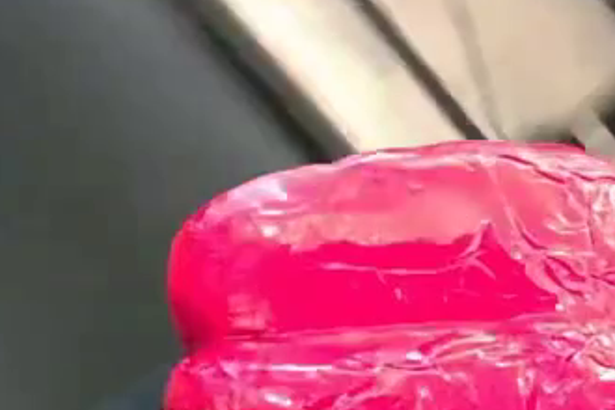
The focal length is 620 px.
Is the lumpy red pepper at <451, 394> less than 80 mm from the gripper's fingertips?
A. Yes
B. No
A
